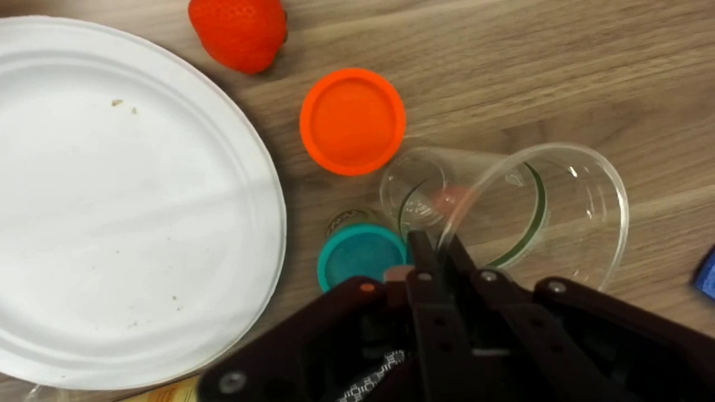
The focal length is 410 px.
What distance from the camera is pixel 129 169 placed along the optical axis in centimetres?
23.9

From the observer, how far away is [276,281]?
0.839 ft

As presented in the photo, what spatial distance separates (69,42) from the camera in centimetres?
20.0

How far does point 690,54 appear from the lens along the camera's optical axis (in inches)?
10.47

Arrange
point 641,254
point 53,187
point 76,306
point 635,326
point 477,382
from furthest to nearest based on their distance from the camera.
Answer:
point 641,254
point 76,306
point 53,187
point 635,326
point 477,382

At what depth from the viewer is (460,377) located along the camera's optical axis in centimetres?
7.8

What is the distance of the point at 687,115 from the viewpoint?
0.28 metres

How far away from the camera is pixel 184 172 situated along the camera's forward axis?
243 mm

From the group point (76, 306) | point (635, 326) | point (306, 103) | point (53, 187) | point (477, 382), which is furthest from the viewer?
point (76, 306)

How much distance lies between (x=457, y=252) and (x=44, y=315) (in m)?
0.26

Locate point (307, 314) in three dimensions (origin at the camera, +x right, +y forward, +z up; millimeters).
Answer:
(-14, 108, -29)

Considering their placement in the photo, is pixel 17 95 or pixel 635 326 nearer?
pixel 635 326

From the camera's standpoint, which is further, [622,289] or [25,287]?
[622,289]

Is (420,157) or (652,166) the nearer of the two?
(420,157)

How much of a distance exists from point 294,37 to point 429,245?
0.15m

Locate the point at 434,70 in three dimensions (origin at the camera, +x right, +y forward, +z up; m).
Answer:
(0.046, 0.247, 0.080)

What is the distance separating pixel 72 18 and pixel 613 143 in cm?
33.4

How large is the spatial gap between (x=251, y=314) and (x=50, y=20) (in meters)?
0.19

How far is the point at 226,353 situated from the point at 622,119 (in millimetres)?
310

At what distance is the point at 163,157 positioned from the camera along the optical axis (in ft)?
0.78

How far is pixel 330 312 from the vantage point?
0.11 metres

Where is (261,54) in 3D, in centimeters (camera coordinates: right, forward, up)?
(-4.8, 20.0, 7.3)

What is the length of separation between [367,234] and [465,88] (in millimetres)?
113
